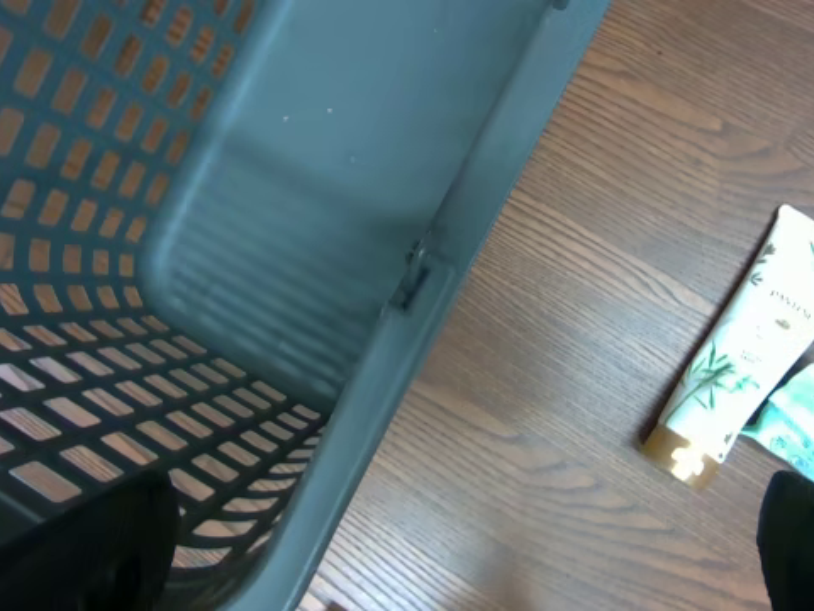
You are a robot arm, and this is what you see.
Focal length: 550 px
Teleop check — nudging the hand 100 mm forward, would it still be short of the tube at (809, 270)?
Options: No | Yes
Yes
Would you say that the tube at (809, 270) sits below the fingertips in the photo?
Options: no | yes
no
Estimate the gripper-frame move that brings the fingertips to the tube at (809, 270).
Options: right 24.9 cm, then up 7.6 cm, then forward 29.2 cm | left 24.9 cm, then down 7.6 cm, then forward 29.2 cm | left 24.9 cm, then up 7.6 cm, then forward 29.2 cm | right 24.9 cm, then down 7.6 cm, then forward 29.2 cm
right 24.9 cm, then down 7.6 cm, then forward 29.2 cm
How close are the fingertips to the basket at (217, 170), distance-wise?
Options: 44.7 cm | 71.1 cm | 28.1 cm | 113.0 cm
44.7 cm
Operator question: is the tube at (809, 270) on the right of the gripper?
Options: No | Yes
Yes
